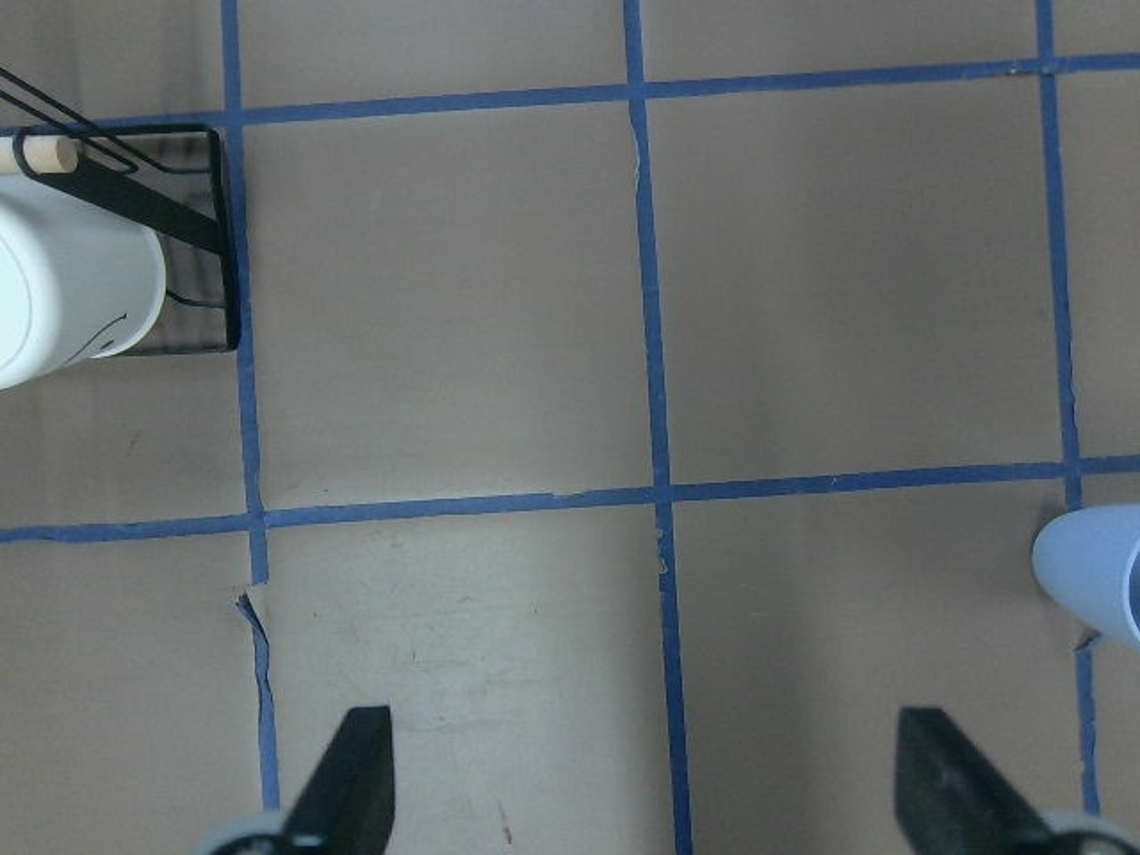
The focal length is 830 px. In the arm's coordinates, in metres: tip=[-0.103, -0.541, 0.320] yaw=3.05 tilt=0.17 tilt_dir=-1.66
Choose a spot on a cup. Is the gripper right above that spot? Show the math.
Cup: at (1087, 551)
Spot straight below the gripper: (602, 559)
Error right in the image ~ 0.247 m
Error up in the image ~ 0.007 m
Image right, in the arm's axes = (cos(yaw), sin(yaw)) = (cos(3.05), sin(3.05)) = (-0.996, 0.091)
Image up, in the arm's axes = (-sin(yaw), cos(yaw)) = (-0.091, -0.996)
Move = error right * image right + error up * image up = 0.247 * (-0.996, 0.091) + 0.007 * (-0.091, -0.996) = (-0.247, 0.016) m
New position = tip + move = (-0.103, -0.541) + (-0.247, 0.016) = (-0.350, -0.525) m
Distance to move = sqrt((-0.247)**2 + 0.016**2) = 0.248 m
Lined up (within 0.02 m)? 0.248 >= 0.02, so no
